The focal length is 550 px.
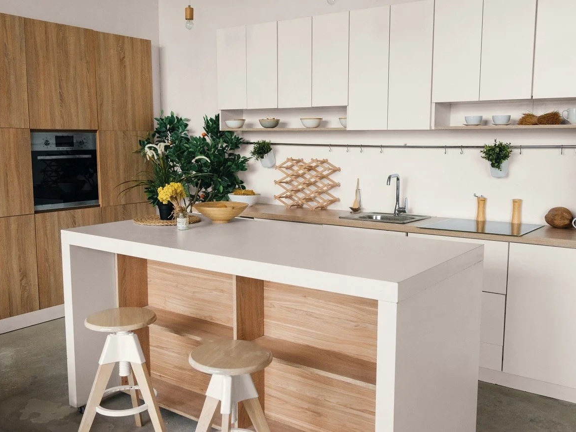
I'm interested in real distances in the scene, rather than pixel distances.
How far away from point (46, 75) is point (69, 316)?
233 centimetres

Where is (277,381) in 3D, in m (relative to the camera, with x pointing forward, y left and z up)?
(2.69, 0.05, -0.80)

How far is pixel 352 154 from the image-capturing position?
456 centimetres

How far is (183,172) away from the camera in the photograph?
4991 millimetres

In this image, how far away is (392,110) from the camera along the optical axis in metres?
3.97

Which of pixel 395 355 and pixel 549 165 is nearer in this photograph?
pixel 395 355

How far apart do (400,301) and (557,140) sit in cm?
239

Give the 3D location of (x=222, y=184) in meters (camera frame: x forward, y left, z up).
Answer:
(5.02, 0.59, 0.29)

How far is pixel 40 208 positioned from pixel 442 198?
3.19 meters

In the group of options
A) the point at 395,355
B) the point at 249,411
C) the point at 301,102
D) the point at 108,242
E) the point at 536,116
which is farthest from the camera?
the point at 301,102

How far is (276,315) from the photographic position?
2.67 m

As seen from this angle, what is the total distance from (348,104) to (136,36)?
8.10 feet

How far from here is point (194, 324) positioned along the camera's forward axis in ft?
9.54

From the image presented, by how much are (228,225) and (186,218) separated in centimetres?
30

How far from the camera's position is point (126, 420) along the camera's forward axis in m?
2.95

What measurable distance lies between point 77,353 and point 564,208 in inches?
121

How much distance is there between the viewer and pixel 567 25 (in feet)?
10.6

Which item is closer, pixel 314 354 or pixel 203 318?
pixel 314 354

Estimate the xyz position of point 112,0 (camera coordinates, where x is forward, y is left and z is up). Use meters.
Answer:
(5.16, 1.64, 2.01)

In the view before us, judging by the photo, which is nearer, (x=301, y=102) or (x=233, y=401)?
(x=233, y=401)

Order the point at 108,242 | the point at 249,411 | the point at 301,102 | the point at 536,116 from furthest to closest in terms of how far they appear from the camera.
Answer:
the point at 301,102 → the point at 536,116 → the point at 108,242 → the point at 249,411

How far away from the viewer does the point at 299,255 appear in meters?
2.30

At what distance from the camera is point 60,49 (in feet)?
14.8
